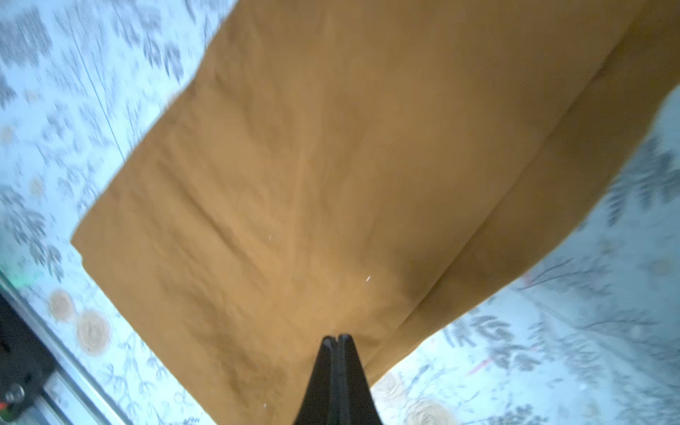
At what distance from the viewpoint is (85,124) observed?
0.216m

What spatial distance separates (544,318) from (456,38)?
7.15 inches

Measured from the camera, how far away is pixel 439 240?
15.6 cm

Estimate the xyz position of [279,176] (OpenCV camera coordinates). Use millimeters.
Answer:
(-41, -24, 173)

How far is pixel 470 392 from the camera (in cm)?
16.9

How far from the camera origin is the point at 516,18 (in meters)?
0.144

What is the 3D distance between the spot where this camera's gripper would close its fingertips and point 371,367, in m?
0.095

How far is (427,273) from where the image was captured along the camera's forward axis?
160 millimetres

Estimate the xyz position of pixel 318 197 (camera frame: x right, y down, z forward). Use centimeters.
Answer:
(-1.2, -1.0, 16.6)

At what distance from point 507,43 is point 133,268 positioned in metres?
0.313

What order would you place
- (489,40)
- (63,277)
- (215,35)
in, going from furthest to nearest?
1. (63,277)
2. (215,35)
3. (489,40)

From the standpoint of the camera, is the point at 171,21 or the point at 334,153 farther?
the point at 171,21

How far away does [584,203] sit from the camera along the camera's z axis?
0.502 feet

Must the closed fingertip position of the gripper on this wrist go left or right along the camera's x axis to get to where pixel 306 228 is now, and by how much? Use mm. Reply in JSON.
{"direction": "left", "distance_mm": 21}

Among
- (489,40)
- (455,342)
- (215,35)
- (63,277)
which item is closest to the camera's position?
(489,40)

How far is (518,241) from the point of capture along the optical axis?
0.155 m

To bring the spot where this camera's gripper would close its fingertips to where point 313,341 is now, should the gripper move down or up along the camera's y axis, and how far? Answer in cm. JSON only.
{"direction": "down", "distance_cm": 3.5}

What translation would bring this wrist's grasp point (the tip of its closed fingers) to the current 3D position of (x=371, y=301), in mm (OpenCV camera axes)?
(24, 7, 71)

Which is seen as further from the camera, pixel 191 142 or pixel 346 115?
pixel 191 142

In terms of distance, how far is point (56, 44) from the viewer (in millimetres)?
221

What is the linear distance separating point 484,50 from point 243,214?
7.39 inches

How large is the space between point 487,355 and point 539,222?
3.62 inches

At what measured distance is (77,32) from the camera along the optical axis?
0.713 ft

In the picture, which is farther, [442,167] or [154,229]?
[154,229]

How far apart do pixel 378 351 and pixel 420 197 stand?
0.341 feet

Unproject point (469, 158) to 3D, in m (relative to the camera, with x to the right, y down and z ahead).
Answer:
(0.084, -0.032, 0.150)

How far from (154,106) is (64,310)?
0.195 metres
